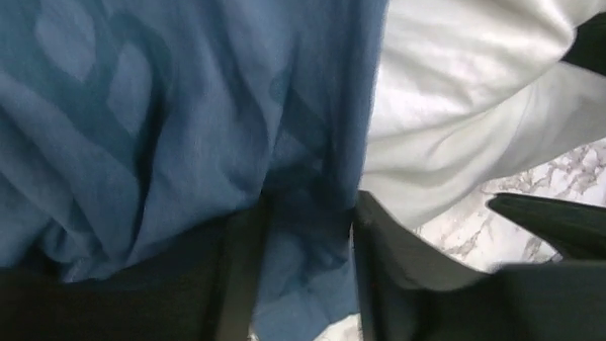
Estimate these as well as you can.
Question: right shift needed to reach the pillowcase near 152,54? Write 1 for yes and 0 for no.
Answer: 0

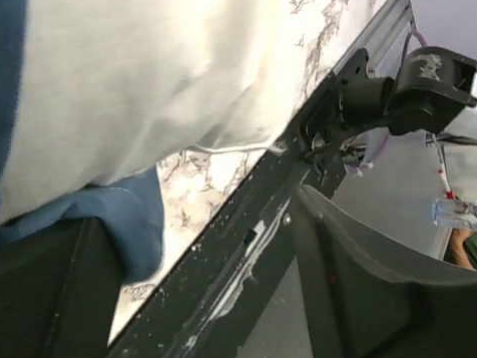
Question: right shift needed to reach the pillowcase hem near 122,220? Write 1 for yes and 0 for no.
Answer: 0

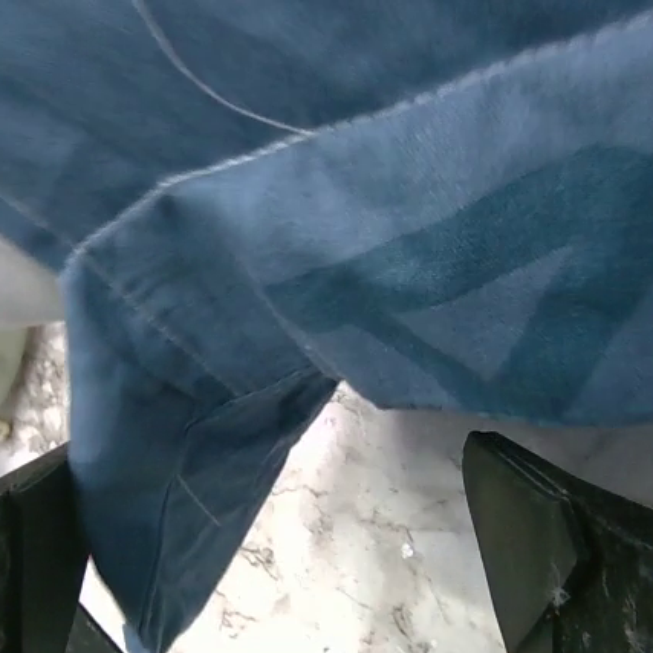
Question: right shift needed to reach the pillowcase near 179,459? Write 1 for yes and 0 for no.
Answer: 0

